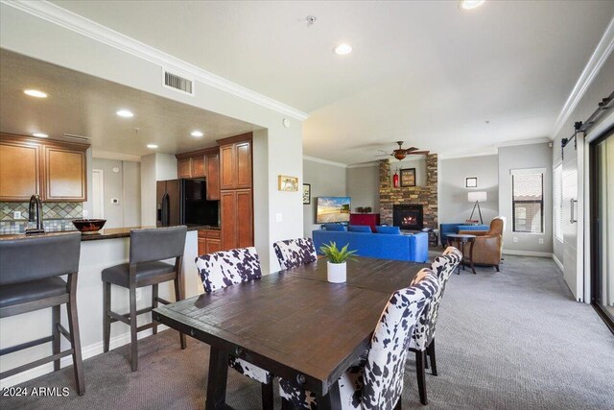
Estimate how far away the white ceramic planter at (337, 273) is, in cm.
196.4
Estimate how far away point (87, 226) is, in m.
2.641
